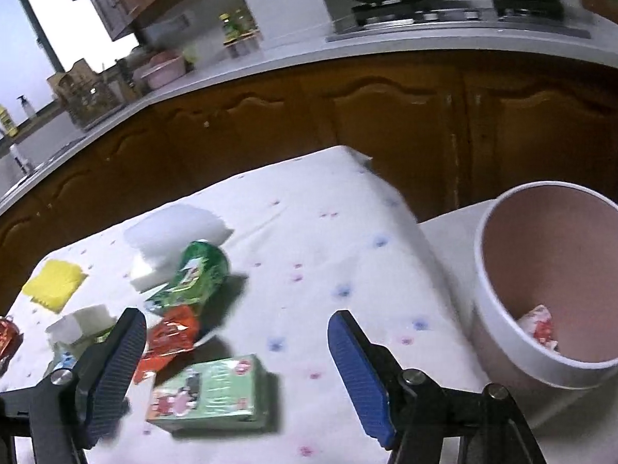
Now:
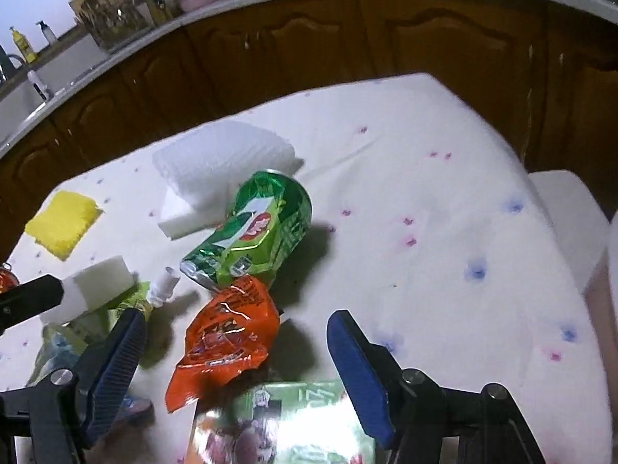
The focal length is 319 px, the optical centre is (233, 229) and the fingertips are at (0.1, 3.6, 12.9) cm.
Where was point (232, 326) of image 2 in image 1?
[172, 332]
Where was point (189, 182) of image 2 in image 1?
[150, 251]
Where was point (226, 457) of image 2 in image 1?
[170, 409]
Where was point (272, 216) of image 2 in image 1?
[200, 268]
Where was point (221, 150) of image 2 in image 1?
[172, 227]
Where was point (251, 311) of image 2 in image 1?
[183, 322]
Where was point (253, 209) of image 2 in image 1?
[190, 266]
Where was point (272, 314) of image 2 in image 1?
[195, 325]
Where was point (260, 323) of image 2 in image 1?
[188, 329]
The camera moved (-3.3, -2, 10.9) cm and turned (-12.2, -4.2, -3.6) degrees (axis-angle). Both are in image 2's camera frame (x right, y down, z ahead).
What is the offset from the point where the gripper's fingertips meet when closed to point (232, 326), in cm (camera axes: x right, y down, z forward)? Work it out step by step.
In image 1: (172, 332)
Lens distortion: small
Without the rotation = (172, 332) rotated by (12.2, 4.2, 3.6) degrees = (194, 257)
Shift in y = 257 - 326 = -69 px
Pixels from centre = 257 - 229 = 28 px
Depth = (focal length * move down - pixels from centre * move ahead) / shift = (319 * (-2) - 28 * 10.9) / (-69) = (-638 - 305.2) / (-69) = -943.2 / (-69) = 13.7 cm
Right of the camera = (x - centre x) * depth / focal length = (232 - 233) * 13.7 / 319 = 0.0 cm
Down from the camera = (y - centre y) * depth / focal length = (326 - 229) * 13.7 / 319 = 4.2 cm
Offset = (right, down, depth) - fingertips = (0.0, 4.2, 13.7) - (0.1, 3.6, 12.9) = (-0.1, 0.6, 0.8) cm
Between the fingers? maybe
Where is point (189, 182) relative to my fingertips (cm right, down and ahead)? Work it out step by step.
In image 1: (150, 251)
Lens distortion: too large to triangulate
Estimated depth ≈ 25.9 cm
Right of the camera ≈ -3.7 cm
Down from the camera ≈ -3.9 cm
Offset = (right, down, depth) - fingertips = (-3.7, -3.9, 25.9) - (0.1, 3.6, 12.9) = (-3.8, -7.5, 13.0) cm
Between the fingers? no
